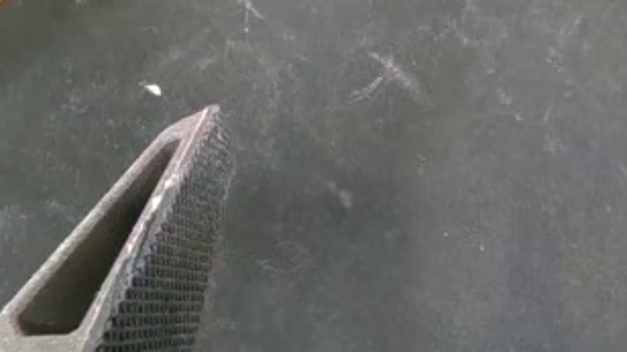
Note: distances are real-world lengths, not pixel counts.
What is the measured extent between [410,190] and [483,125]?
0.047 m

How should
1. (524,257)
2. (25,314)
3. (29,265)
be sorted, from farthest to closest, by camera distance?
(524,257) > (29,265) > (25,314)

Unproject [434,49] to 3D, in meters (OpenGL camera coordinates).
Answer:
(0.054, 0.056, -0.287)

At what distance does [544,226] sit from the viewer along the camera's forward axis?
0.855 ft

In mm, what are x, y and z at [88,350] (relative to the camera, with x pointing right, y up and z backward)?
(-24, -19, -77)

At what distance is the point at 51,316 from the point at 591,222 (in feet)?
0.765

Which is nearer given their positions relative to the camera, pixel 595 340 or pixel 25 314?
pixel 25 314

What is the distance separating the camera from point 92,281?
0.293 feet

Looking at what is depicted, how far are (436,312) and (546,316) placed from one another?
45 millimetres

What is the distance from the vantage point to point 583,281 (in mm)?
253

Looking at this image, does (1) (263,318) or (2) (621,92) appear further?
(2) (621,92)

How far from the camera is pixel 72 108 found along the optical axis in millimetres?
254

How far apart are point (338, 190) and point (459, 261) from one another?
54 millimetres

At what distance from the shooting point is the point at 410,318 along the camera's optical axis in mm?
239

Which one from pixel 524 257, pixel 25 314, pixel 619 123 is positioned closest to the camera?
pixel 25 314

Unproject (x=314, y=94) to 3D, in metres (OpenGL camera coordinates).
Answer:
(0.001, 0.033, -0.269)

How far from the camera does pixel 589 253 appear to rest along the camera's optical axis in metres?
0.259

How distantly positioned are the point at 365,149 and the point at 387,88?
0.103 ft

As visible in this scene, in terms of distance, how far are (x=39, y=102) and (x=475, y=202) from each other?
0.167 metres

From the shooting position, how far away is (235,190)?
24.9cm

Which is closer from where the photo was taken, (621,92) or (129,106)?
(129,106)

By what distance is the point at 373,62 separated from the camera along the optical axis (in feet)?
0.919

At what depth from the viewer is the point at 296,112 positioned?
0.870ft
